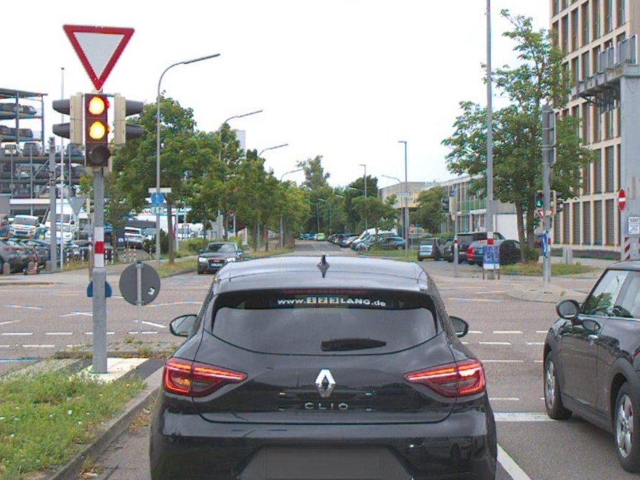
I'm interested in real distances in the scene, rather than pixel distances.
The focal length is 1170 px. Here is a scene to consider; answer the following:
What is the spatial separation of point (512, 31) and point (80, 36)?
46.4m

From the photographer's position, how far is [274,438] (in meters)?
5.35

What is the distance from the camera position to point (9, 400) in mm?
10628

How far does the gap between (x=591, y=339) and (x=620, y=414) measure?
3.62ft

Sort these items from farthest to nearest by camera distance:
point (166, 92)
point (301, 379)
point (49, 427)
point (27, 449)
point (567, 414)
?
point (166, 92)
point (567, 414)
point (49, 427)
point (27, 449)
point (301, 379)

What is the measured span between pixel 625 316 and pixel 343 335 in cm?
384

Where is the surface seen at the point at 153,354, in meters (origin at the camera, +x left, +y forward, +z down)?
(2.25, 15.93, 1.48)

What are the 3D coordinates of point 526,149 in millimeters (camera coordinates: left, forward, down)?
(-9834, 55710, -4100)

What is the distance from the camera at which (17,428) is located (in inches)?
310

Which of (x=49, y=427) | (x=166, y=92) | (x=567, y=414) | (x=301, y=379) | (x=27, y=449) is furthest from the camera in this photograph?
(x=166, y=92)

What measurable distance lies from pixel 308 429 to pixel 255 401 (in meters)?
0.27

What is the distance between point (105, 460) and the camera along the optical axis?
27.0 feet

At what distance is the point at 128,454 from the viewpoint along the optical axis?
8491 mm

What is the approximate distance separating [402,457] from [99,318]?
18771mm

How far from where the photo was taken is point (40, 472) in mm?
7198

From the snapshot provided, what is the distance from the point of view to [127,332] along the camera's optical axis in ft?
65.9

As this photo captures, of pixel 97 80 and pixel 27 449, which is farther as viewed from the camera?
pixel 97 80

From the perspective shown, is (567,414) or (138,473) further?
(567,414)

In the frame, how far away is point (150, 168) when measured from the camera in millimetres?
54743

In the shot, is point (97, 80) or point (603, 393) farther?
point (97, 80)

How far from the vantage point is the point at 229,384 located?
5405 mm

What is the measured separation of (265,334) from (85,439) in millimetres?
3463

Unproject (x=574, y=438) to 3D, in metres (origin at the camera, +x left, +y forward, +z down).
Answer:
(-2.04, 9.35, 1.52)
